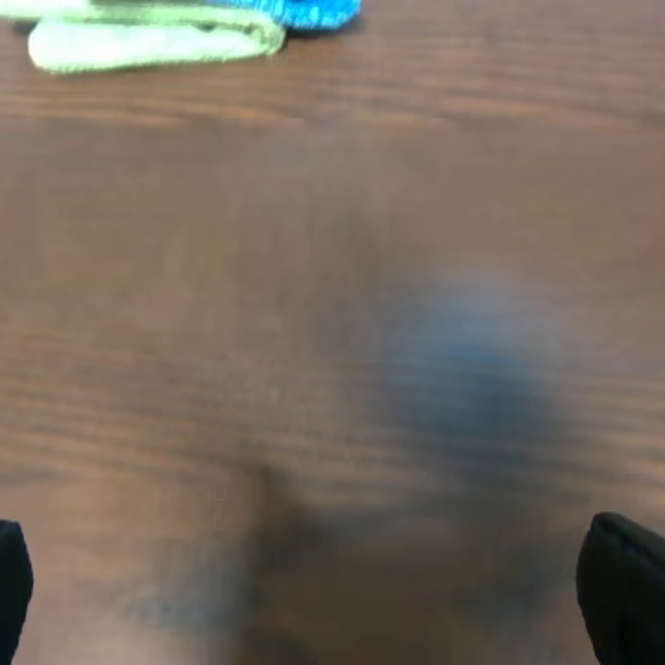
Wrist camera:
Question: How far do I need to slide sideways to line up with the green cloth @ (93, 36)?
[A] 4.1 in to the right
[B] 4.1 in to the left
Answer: [B]

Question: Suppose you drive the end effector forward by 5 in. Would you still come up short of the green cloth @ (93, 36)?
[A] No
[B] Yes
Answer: [B]

